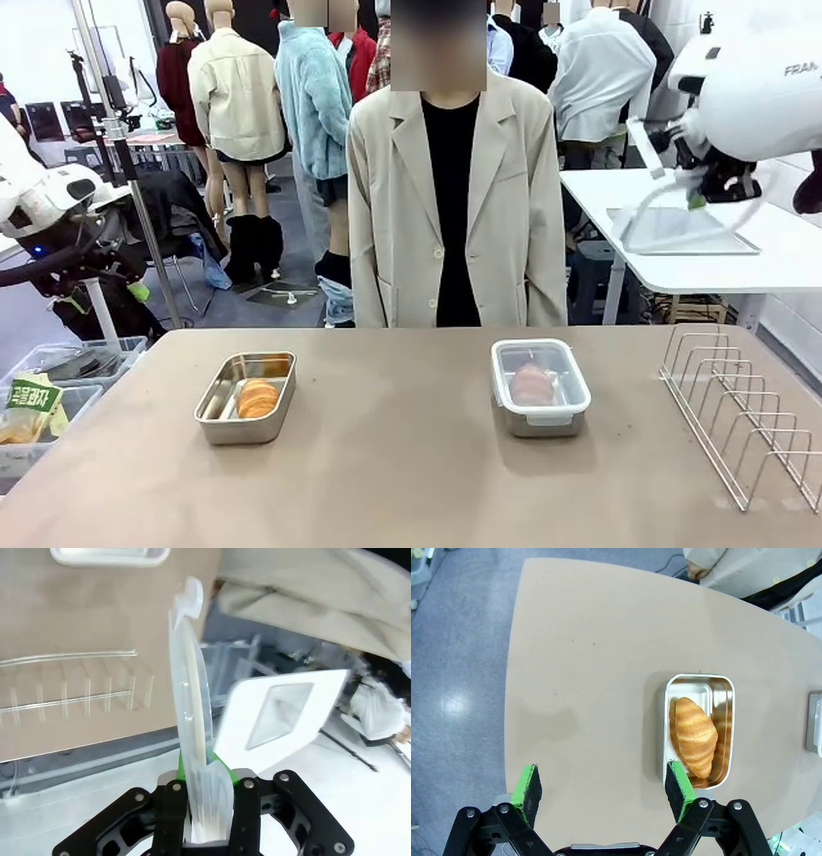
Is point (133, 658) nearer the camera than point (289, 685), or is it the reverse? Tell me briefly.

Point (133, 658).

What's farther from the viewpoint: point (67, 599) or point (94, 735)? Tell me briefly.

It's point (94, 735).

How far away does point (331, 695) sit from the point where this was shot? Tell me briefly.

I'd estimate 138.1cm.

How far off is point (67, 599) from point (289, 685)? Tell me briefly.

They're about 84.1cm apart.

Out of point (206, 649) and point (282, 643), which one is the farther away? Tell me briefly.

I'd go with point (282, 643).

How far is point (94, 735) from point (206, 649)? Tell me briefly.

Best guess: 124.4cm.

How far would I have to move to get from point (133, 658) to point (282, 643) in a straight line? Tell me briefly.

The distance is about 209.0cm.

